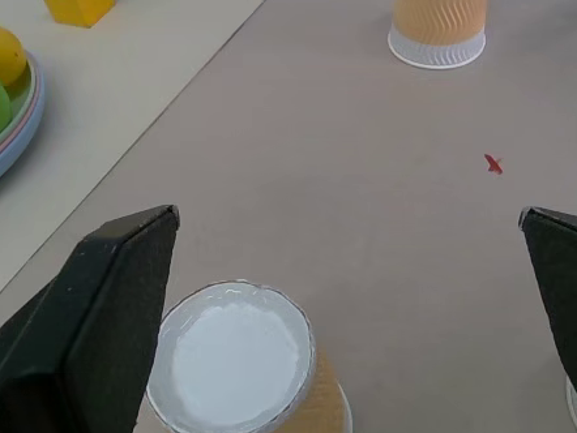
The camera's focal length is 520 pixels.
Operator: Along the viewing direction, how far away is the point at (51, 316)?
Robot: It's 6.5cm away.
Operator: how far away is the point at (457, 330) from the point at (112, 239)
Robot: It's about 20.5cm.
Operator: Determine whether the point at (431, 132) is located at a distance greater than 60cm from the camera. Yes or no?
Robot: No
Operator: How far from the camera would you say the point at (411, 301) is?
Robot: The depth is 25.7cm.
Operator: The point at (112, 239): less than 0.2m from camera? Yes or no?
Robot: Yes
